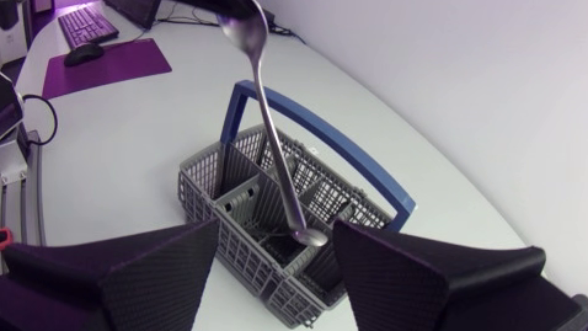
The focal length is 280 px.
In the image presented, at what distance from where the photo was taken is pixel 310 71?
2.704 feet

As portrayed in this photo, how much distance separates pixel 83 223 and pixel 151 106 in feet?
0.97

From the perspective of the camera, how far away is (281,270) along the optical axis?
0.24m

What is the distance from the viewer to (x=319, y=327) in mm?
317

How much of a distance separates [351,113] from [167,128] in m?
0.45

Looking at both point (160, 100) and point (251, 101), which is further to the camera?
point (251, 101)

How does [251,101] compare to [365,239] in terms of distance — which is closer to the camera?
[365,239]

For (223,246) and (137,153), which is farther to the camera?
(137,153)

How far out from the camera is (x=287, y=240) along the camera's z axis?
1.125 feet

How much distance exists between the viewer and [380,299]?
7.6cm

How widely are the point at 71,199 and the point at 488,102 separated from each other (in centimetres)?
89.1

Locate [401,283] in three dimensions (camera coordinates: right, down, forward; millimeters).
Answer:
(28, 31, 64)

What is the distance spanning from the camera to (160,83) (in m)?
0.59

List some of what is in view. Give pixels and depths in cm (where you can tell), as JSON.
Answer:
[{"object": "basket", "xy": [267, 209], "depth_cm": 34.2}, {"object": "spoon", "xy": [272, 131]}]

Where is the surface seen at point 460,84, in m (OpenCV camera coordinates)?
(0.439, -0.206, 0.616)

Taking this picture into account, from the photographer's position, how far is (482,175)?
633mm

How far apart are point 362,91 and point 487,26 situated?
0.44m

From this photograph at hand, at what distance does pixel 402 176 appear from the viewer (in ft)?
1.91
